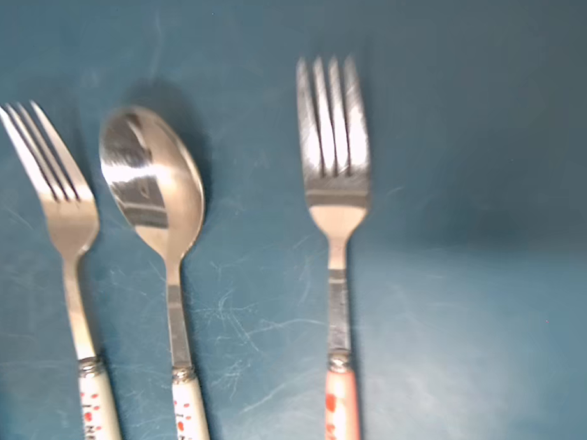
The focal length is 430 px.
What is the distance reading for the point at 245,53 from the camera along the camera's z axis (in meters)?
0.167

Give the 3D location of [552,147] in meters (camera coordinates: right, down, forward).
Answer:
(0.088, -0.023, 0.134)

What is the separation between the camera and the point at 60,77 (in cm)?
19.2

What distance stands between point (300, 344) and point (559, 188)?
0.365 feet

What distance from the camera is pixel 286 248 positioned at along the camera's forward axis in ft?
0.554

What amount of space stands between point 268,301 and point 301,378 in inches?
1.27

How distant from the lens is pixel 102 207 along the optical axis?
7.57 inches

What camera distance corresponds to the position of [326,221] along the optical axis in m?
0.160

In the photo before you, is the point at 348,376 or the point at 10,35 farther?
the point at 10,35

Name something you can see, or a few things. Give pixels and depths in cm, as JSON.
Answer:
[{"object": "pink fork", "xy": [337, 254], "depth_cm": 16.0}]

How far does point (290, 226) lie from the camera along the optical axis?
16.7 cm

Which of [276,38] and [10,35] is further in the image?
[10,35]

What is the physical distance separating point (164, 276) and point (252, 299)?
1.48 inches

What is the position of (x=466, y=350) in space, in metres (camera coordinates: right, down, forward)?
(0.065, 0.046, 0.149)

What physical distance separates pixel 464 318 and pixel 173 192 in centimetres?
11.4

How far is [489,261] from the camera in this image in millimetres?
143

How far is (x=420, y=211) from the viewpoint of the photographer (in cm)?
15.0
